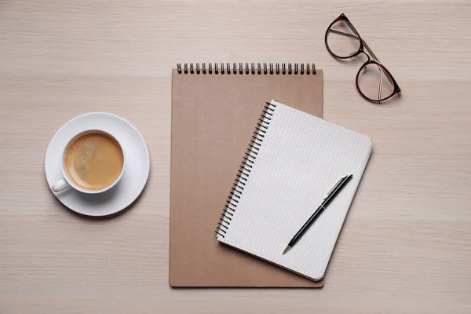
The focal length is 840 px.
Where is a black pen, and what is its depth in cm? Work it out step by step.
Position in the image: (319, 210)
Edges: (283, 253), (349, 174)
Span in the image = √((349 − 283)² + (253 − 174)²) = 103 px
True span ≈ 14.0 cm
Distance from the camera = focal length × true span ÷ span in the image = 840 × 14.0 ÷ 103 = 114.2 cm
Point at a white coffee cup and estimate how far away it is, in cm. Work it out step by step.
Position in the image: (70, 182)
Edges: (54, 191), (116, 139)
Span in the image = √((116 − 54)² + (191 − 139)²) = 81 px
True span ≈ 10.7 cm
Distance from the camera = focal length × true span ÷ span in the image = 840 × 10.7 ÷ 81 = 111.0 cm
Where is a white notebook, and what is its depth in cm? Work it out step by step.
Position in the image: (292, 188)
Edges: (267, 261), (319, 119)
Span in the image = √((319 − 267)² + (261 − 119)²) = 151 px
True span ≈ 20.5 cm
Distance from the camera = focal length × true span ÷ span in the image = 840 × 20.5 ÷ 151 = 114.0 cm
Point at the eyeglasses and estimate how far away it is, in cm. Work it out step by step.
Position in the image: (370, 70)
Edges: (332, 22), (388, 98)
Span in the image = √((388 − 332)² + (98 − 22)²) = 94 px
True span ≈ 13.2 cm
Distance from the camera = focal length × true span ÷ span in the image = 840 × 13.2 ÷ 94 = 118.0 cm
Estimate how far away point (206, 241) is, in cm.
113.5
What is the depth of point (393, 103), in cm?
116.0
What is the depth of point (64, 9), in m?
1.17
